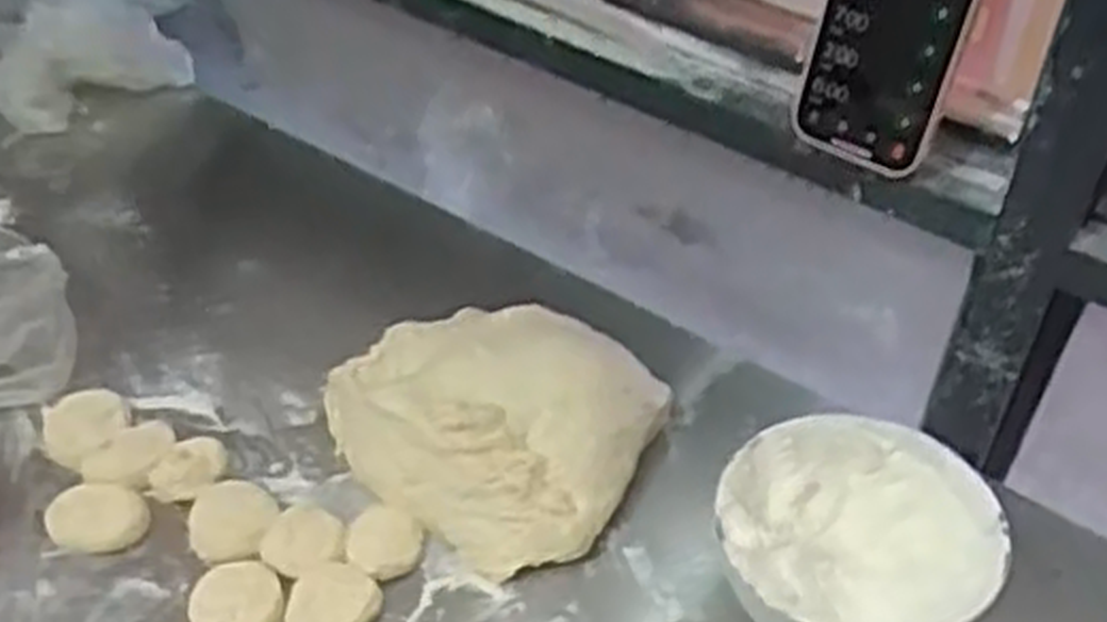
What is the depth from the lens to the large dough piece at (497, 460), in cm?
70.9
